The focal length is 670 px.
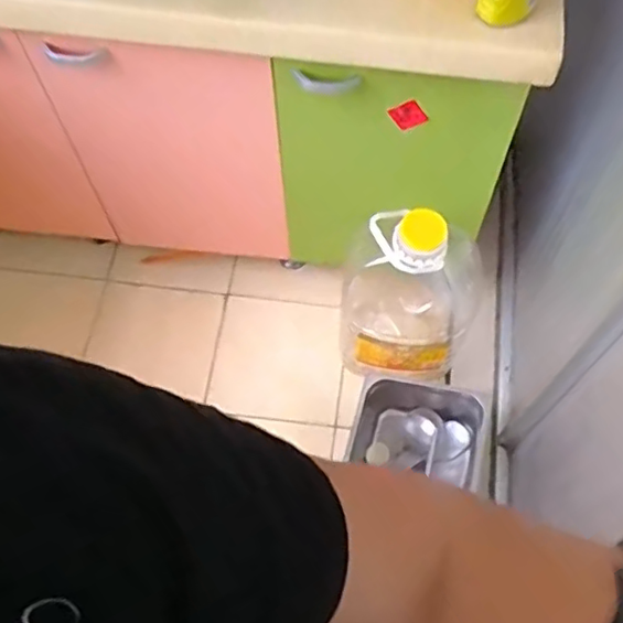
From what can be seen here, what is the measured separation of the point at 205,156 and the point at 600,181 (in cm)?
76.5

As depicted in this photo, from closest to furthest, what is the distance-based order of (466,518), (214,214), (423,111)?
1. (466,518)
2. (423,111)
3. (214,214)

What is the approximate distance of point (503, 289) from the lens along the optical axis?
1626mm

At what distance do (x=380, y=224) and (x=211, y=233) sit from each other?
565 mm

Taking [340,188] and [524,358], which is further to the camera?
[524,358]

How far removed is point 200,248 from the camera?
1.670 meters

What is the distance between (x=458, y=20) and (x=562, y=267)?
0.526 meters

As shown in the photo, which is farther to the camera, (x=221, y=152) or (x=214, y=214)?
(x=214, y=214)

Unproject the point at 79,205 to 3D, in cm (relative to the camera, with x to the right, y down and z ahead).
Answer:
(-53.4, -24.3, 158.8)

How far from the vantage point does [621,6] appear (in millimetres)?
1153

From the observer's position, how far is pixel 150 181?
150.0 centimetres

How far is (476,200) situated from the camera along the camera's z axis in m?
1.259

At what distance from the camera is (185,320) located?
1.723 metres

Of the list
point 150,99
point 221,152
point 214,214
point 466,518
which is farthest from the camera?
point 214,214

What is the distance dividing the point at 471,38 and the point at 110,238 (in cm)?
102.1

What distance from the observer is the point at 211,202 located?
1.544 m

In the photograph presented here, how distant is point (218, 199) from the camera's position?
152.6cm

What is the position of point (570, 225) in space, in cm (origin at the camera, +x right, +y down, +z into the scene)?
(49.8, -16.5, 126.8)

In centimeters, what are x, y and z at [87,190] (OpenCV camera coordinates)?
(-50.2, -27.1, 154.6)

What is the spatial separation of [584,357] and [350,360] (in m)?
0.635

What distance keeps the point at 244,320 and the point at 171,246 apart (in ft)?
0.831

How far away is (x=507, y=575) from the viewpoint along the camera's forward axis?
333 millimetres

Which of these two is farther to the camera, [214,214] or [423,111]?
[214,214]
